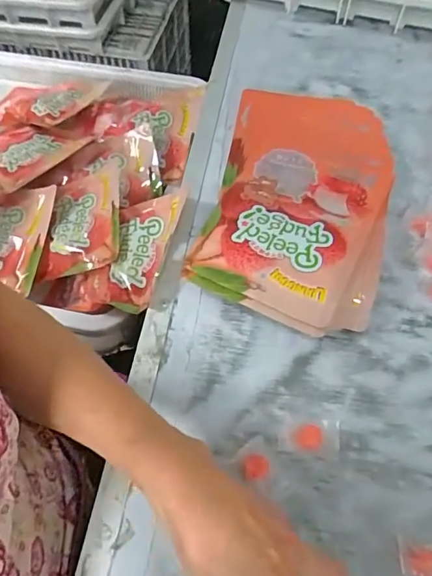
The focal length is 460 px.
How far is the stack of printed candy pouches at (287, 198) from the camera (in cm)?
53.8
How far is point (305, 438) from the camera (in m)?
0.390
